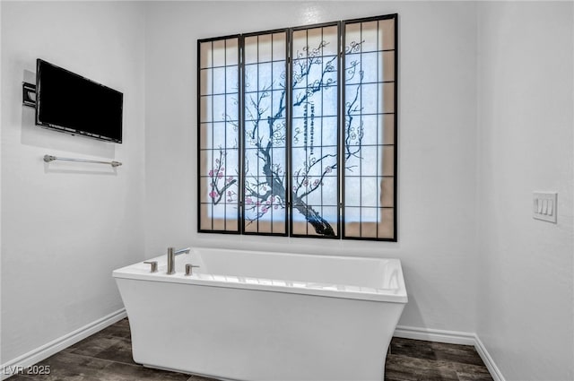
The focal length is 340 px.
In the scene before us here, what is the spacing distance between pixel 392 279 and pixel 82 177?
238 cm

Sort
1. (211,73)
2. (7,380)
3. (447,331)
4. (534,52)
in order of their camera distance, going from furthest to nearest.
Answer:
(211,73) > (447,331) > (7,380) > (534,52)

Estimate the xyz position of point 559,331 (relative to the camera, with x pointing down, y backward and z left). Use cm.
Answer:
(55, -135, -107)

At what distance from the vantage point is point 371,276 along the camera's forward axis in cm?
259

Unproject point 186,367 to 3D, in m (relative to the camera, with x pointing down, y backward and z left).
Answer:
(1.10, -2.15, 0.62)

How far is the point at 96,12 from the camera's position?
2.76m

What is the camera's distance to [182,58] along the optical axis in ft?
10.7

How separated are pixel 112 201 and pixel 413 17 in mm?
2876

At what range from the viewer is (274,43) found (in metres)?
2.99

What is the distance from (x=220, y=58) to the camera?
3135 mm

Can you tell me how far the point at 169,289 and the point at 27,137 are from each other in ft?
4.41

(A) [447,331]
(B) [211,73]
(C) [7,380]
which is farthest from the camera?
(B) [211,73]

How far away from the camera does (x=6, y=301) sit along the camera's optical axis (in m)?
2.10

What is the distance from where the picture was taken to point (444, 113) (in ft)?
8.61

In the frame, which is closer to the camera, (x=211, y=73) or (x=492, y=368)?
(x=492, y=368)

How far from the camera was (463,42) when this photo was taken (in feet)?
8.46

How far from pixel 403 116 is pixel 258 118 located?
1210 mm

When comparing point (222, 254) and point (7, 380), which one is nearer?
point (7, 380)

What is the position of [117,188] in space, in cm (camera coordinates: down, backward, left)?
(-2, -301, 148)

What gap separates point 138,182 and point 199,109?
0.90 m

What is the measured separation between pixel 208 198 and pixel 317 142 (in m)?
1.12

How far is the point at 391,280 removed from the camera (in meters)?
2.17

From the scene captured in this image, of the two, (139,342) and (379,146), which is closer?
(139,342)
